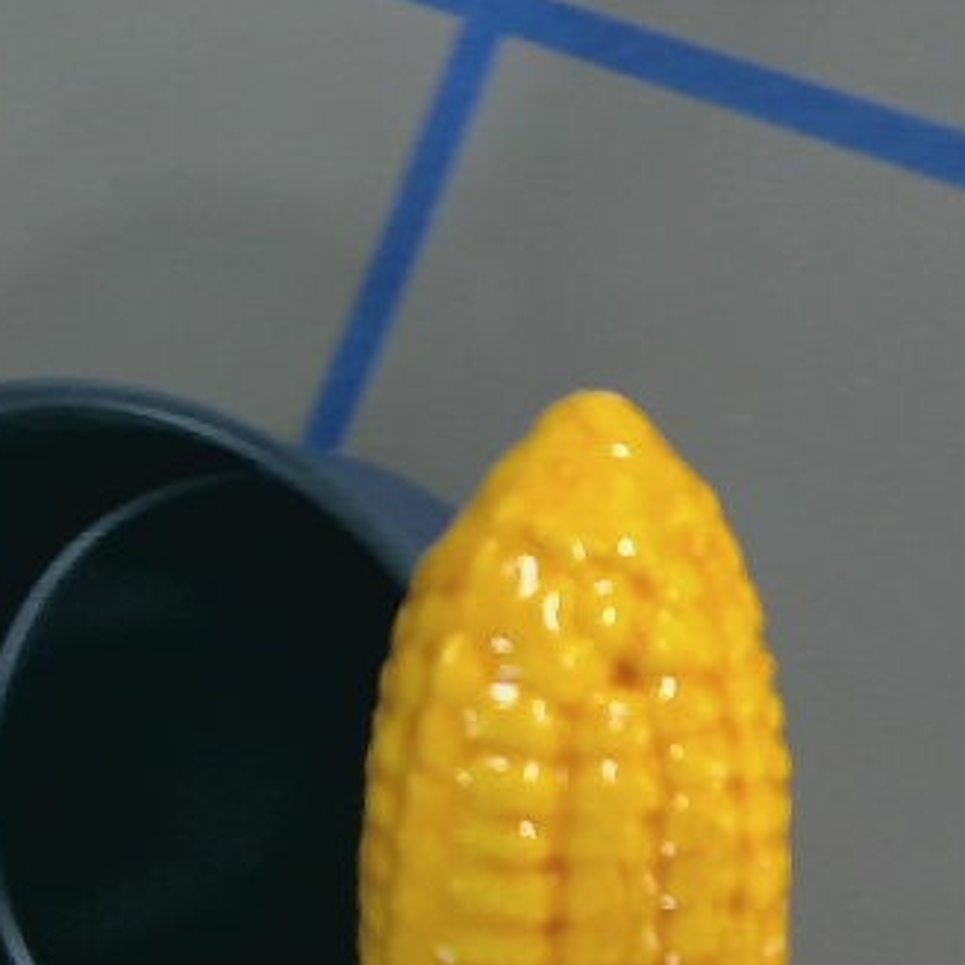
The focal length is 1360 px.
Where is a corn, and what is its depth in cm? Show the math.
Pixel: (578, 804)
Edge pixels: (366, 826), (787, 826)
Size in pixels = 787 - 366 = 421 px
Real size ≈ 4.1 cm
Distance from the camera = focal length * real size / size in pixels = 1360 * 4.1 / 421 = 13.2 cm
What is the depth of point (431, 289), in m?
0.294
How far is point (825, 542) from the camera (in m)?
0.270
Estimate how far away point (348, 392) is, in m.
0.300
